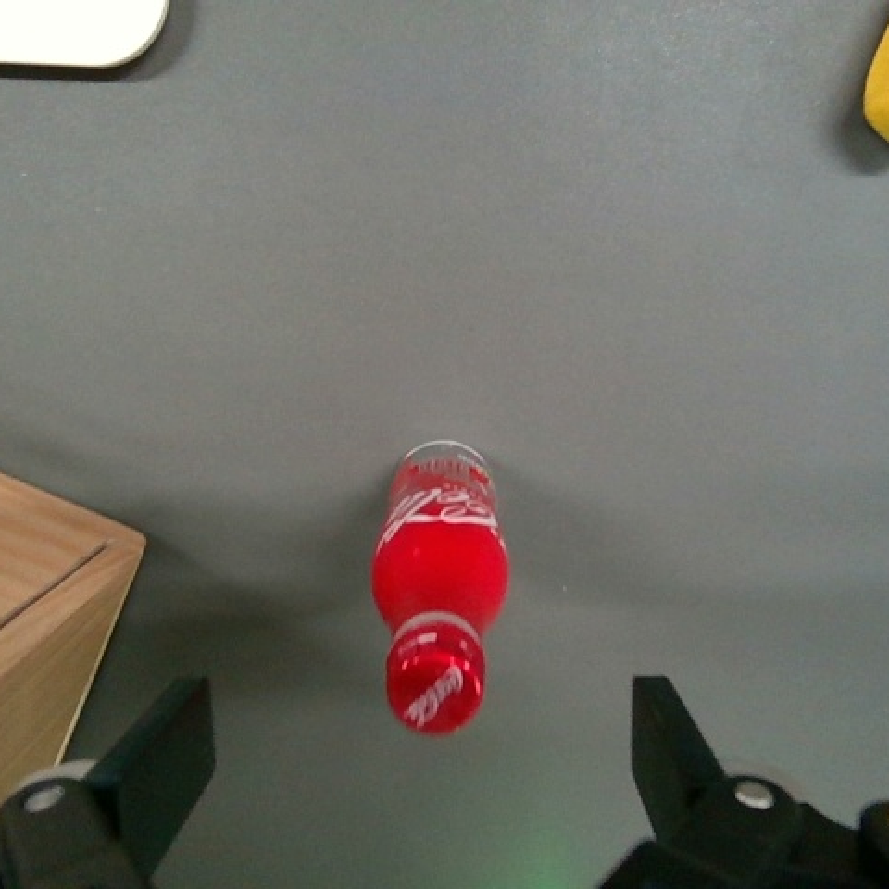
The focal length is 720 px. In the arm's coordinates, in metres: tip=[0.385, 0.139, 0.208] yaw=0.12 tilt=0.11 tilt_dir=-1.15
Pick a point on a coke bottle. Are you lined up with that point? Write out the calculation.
Coke bottle: pixel (438, 578)
Where the gripper would land: (422, 527)
Error right in the picture ≈ 0.006 m
Error up in the picture ≈ -0.011 m
Picture right, in the arm's axes = (cos(yaw), sin(yaw)) = (cos(0.12), sin(0.12)) = (0.993, 0.120)
Picture up, in the arm's axes = (-sin(yaw), cos(yaw)) = (-0.120, 0.993)
Move = error right · picture right + error up · picture up = 0.006 · (0.993, 0.120) + (-0.011) · (-0.120, 0.993) = (0.007, -0.010) m
Goal = tip + move = (0.385, 0.139) + (0.007, -0.010) = (0.392, 0.129) m
Distance to move = √(0.007² + (-0.010)²) = 0.012 m
Lined up (within 0.02 m)? 0.012 < 0.02, so yes
